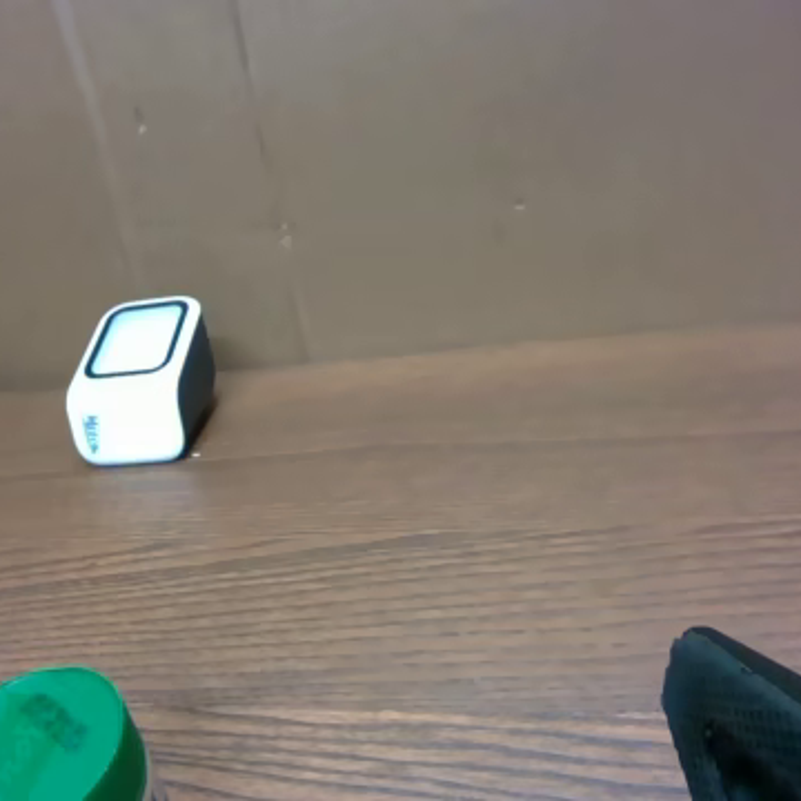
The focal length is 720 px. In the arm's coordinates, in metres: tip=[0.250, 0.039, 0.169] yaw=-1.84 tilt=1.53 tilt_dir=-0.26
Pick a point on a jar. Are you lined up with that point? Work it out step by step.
Jar: pixel (54, 739)
Going straight down, the gripper lands: below the picture
Gap right in the picture ≈ -0.101 m
Gap up in the picture ≈ 0.078 m
Picture right, in the arm's axes = (cos(yaw), sin(yaw)) = (cos(-1.84), sin(-1.84)) = (-0.266, -0.964)
Picture up, in the arm's axes = (-sin(yaw), cos(yaw)) = (0.964, -0.266)
Move = gap right × picture right + gap up × picture up = -0.101 × (-0.266, -0.964) + 0.078 × (0.964, -0.266) = (0.102, 0.077) m
New position = tip + move = (0.250, 0.039) + (0.102, 0.077) = (0.352, 0.116) m
Distance to move = √(0.102² + 0.077²) = 0.128 m
Lined up (within 0.02 m)? 0.128 ≥ 0.02, so no
